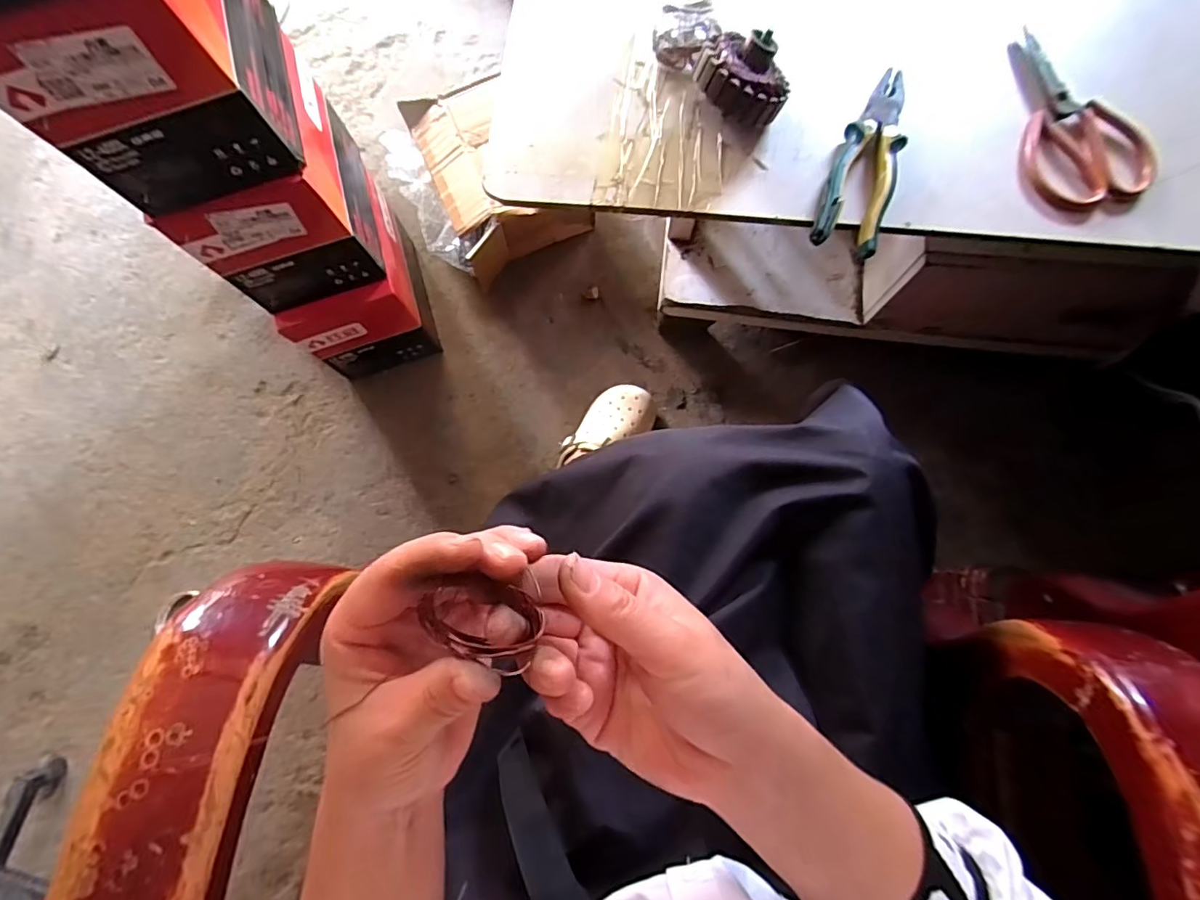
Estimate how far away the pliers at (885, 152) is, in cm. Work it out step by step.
Edges: (904, 91), (854, 252)
Real size across the line of sight ≈ 16.0 cm
Size in the image = √((904 - 854)² + (252 - 91)²) = 169 px
Focal length ≈ 520 px
Distance = focal length × real size / size in the image = 520 × 16.0 / 169 = 49.2 cm
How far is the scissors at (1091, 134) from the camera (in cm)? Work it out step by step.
Edges: (1007, 47), (1156, 178)
Real size across the line of sight ≈ 18.9 cm
Size in the image = √((1156 - 1007)² + (178 - 47)²) = 198 px
Distance = focal length × real size / size in the image = 520 × 18.9 / 198 = 49.6 cm
